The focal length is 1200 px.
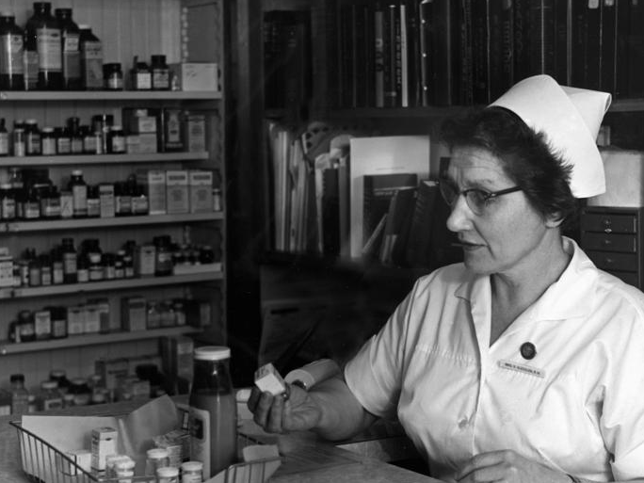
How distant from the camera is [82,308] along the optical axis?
455 centimetres

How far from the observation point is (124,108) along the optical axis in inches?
184

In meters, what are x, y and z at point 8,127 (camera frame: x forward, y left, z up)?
(4.48, 1.17, 0.43)

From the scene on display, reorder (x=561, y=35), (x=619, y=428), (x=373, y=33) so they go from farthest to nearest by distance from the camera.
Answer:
(x=373, y=33), (x=561, y=35), (x=619, y=428)

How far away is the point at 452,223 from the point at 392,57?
1.31m

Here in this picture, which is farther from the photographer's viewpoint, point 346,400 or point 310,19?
point 310,19

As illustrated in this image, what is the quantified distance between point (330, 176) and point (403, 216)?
343 mm

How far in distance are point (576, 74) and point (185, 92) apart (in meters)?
2.16

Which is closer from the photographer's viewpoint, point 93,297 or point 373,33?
point 373,33

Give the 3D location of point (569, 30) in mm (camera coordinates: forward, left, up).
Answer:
(2700, -558, 476)

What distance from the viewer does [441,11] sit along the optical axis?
3.09m

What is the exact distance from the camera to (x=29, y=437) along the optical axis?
180 cm

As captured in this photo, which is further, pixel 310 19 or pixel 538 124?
pixel 310 19

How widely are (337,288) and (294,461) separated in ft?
5.69

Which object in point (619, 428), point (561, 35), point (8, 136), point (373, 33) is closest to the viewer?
point (619, 428)

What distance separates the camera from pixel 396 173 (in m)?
3.39

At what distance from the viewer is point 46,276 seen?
14.4 feet

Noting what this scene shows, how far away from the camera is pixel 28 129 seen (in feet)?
14.0

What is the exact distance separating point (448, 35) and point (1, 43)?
6.03ft

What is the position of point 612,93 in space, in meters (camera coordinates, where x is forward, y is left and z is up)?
(2.58, -0.63, 0.32)

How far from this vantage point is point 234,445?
168 centimetres

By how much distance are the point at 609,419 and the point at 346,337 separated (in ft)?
6.01

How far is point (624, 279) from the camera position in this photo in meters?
2.54
